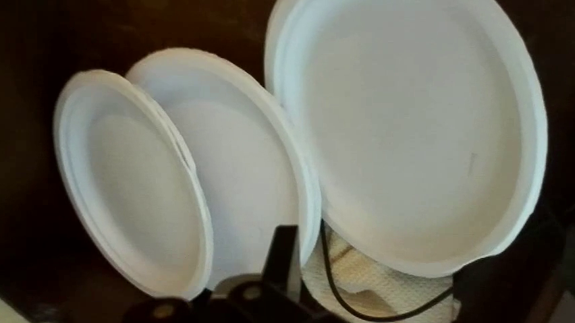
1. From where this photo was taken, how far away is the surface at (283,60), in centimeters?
43.3
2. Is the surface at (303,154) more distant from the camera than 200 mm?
yep
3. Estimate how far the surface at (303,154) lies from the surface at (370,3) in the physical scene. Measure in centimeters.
13.9
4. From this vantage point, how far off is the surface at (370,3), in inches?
14.5
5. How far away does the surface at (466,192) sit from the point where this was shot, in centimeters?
36.8
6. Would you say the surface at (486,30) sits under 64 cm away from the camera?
yep
